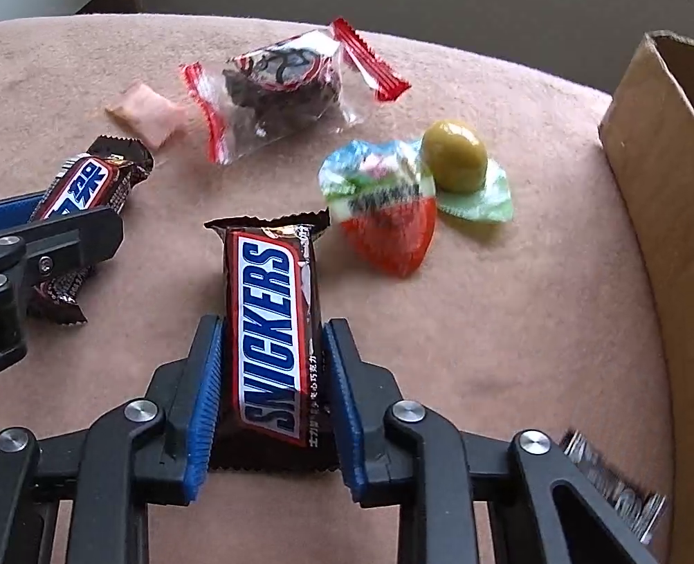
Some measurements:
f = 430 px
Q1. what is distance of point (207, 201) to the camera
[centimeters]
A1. The depth is 15.1 cm.

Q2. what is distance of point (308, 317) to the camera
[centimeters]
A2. The depth is 11.5 cm.

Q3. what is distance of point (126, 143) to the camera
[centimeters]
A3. The depth is 14.1 cm.

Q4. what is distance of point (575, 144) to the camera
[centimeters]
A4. The depth is 17.8 cm.

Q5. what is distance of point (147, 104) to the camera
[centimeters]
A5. The depth is 16.8 cm.

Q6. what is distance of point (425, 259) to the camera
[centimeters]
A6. The depth is 14.6 cm.

